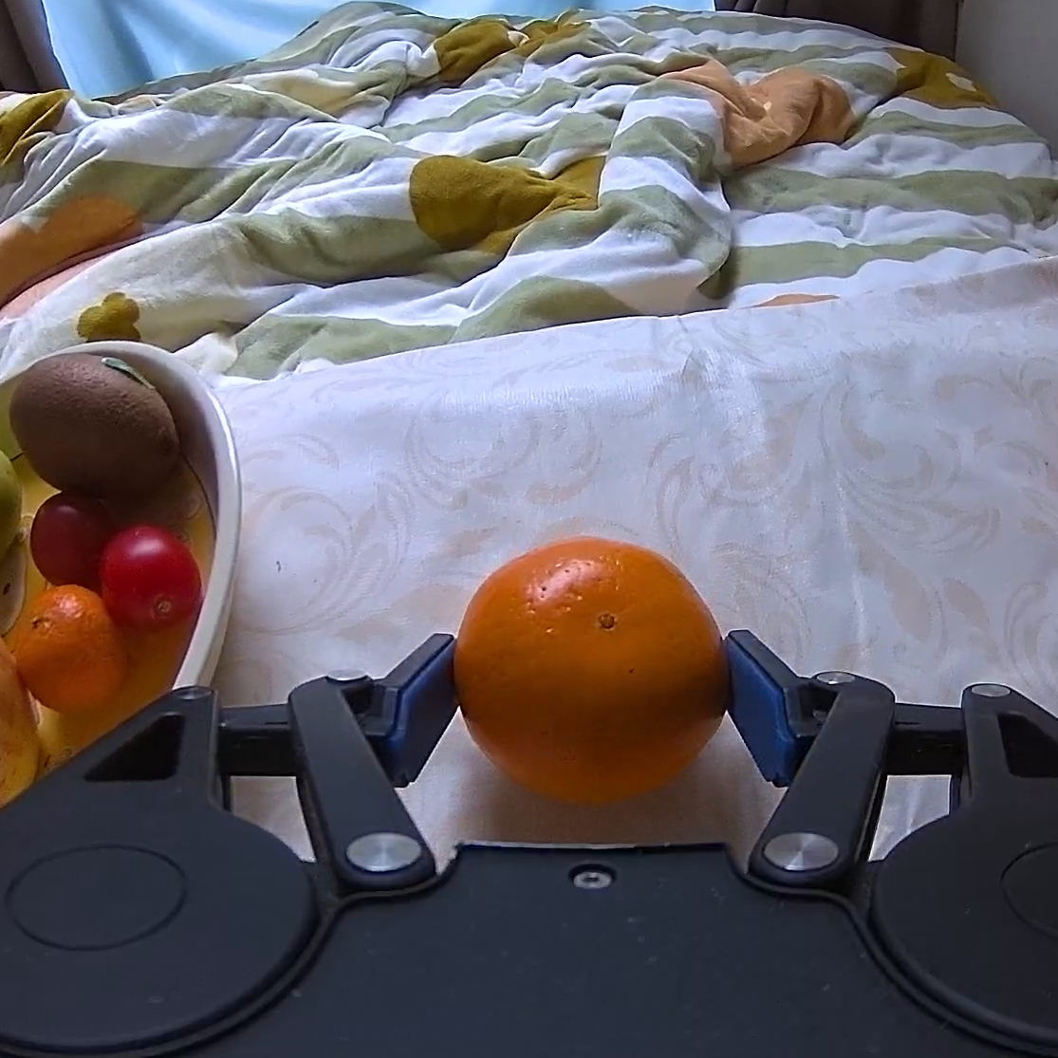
**After a horizontal flip of the picture, would the kiwi sit further to the right or left than the orange @ [589, 657]?**
right

**If the arm picks up the kiwi and sets it down on the orange @ [589, 657], is its sideways motion in the image rightward?**
yes

**Which way should the camera pan to push the white fruit bowl @ [210, 455] further from the centre of the view, left or right?**
right

**If a curtain were drawn across the photo starting from the left edge, would the white fruit bowl @ [210, 455] be hidden before the centre is?**
yes

